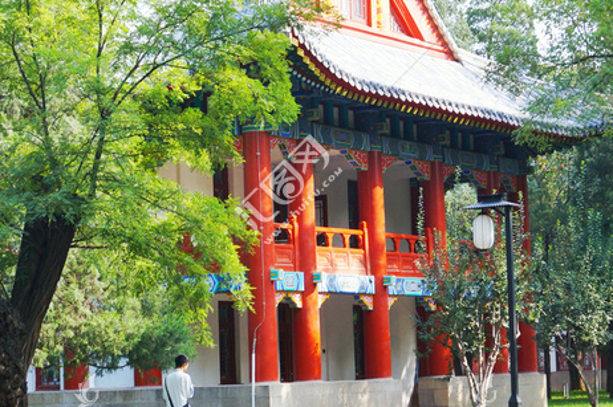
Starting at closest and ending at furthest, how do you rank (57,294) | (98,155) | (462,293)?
(98,155)
(57,294)
(462,293)

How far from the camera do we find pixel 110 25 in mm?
15410

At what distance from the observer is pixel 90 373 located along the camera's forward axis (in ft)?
79.8

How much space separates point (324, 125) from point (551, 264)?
6.86 m

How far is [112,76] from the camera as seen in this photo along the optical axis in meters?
15.3

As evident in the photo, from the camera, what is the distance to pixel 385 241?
84.2ft

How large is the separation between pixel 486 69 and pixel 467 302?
6643 millimetres

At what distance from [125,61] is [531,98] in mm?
16532

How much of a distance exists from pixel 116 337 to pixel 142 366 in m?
1.17

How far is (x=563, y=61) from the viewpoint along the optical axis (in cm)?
2625

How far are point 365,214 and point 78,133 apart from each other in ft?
32.9

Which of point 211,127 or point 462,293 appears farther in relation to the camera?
point 462,293

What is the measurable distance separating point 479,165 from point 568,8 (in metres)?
4.28

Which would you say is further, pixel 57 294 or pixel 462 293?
pixel 462 293

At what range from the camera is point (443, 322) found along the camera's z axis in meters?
23.4

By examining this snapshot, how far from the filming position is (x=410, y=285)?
25.6 meters

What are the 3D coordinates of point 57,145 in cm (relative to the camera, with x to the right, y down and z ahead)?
(-323, -76, 1490)

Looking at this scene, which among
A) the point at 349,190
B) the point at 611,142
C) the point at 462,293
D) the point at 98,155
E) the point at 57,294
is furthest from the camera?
the point at 611,142

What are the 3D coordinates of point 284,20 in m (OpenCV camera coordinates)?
(-0.29, -2.45, 15.38)

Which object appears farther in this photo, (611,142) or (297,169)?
(611,142)

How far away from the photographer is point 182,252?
51.4 feet

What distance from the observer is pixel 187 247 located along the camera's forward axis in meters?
21.3

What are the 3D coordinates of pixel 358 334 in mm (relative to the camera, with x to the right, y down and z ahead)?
(1310, 3287, 28924)
